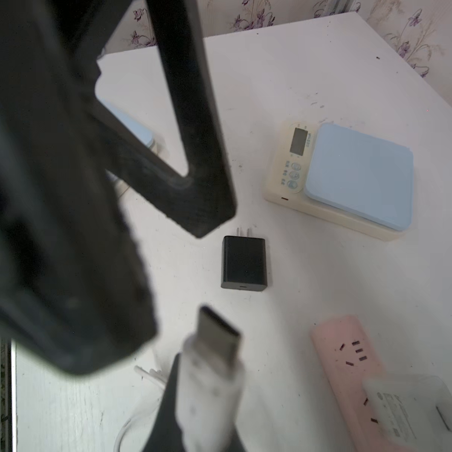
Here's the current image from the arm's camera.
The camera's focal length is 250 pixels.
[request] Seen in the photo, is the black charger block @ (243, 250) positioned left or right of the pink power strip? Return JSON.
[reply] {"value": "left"}
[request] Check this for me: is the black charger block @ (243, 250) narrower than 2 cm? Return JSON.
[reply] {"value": false}
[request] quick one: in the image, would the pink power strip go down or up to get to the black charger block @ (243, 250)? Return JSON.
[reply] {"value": "up"}
